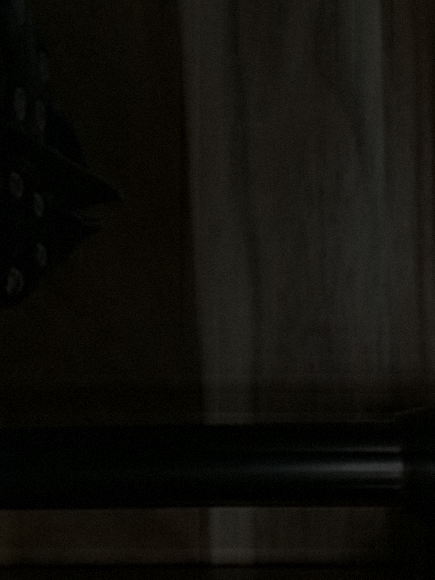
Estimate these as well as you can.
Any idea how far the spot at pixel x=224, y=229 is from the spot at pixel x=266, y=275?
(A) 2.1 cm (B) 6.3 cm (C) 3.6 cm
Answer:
A
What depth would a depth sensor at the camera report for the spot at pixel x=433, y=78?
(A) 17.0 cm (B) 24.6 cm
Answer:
B
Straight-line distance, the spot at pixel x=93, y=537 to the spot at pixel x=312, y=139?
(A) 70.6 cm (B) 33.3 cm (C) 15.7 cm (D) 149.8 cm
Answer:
C
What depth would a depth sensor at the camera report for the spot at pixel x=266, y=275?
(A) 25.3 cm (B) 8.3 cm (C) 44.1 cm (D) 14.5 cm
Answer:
A
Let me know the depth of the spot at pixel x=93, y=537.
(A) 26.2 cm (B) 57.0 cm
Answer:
A
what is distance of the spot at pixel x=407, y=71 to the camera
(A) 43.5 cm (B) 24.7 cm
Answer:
B
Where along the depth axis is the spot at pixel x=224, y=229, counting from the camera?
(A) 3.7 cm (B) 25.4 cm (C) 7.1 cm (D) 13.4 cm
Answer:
B
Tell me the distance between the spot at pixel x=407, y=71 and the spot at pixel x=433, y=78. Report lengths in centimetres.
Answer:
0.9 cm
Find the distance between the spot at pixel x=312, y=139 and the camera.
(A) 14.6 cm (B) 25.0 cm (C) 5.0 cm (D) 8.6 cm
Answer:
B
